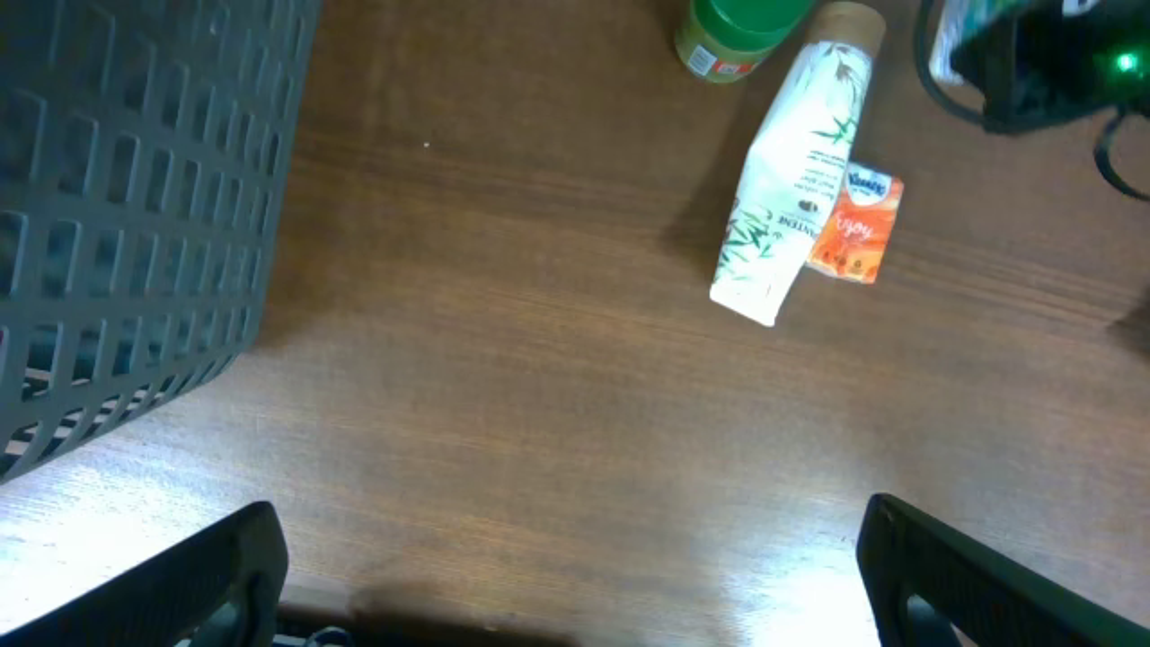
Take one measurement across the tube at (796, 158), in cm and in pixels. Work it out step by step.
Actual span ≈ 6.4 cm
Opposite edges: (751, 144), (843, 174)
Span in the image = √((843 − 751)² + (174 − 144)²) = 97 px
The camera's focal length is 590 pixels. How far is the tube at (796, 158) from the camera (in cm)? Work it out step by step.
Depth = focal length × actual span ÷ span in the image = 590 × 6.4 ÷ 97 = 38.9 cm
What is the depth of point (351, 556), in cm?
42.1
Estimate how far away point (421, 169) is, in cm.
41.2
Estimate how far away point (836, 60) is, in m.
0.373
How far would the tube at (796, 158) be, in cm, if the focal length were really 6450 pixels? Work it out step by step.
Depth = focal length × actual span ÷ span in the image = 6450 × 6.4 ÷ 97 = 425.6 cm
